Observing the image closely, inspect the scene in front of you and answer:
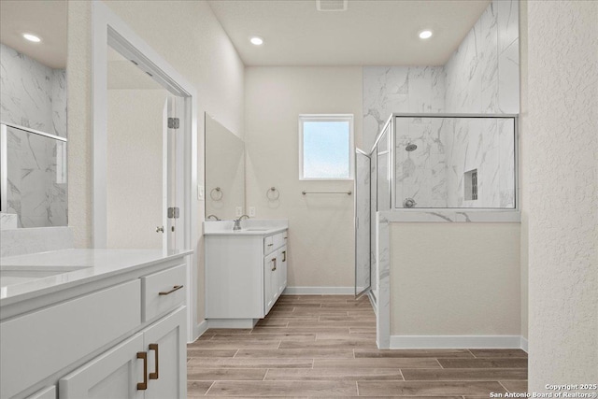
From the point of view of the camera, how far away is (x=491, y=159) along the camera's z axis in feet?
11.0

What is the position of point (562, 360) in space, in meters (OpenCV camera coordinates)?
(0.84, 0.51, 1.29)

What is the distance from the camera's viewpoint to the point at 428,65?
4.85 m

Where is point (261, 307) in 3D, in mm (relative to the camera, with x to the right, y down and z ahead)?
(-314, 900, 3334)

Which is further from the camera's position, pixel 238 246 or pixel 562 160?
pixel 238 246

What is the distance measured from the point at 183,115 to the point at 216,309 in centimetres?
160

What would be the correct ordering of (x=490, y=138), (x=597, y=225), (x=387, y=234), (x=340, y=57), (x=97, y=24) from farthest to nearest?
(x=340, y=57), (x=490, y=138), (x=387, y=234), (x=97, y=24), (x=597, y=225)

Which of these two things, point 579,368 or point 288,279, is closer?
point 579,368

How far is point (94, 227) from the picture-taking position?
172 centimetres

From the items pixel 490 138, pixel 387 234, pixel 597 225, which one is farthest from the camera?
pixel 490 138

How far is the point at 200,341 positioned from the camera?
120 inches

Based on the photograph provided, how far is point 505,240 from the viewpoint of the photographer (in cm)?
279

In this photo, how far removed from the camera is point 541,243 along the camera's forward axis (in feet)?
4.59

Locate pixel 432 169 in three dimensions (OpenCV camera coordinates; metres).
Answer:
(1.23, -0.28, 3.71)

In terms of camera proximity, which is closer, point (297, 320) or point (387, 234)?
point (387, 234)

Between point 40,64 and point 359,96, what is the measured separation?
388 cm

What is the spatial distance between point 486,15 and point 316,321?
3102 mm

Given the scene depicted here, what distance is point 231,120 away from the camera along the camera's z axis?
167 inches

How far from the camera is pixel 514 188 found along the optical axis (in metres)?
2.95

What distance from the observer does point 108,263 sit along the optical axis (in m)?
1.11

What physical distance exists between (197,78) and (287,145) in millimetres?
1825

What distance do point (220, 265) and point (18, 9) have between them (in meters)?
2.37

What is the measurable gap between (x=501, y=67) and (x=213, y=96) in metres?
2.44
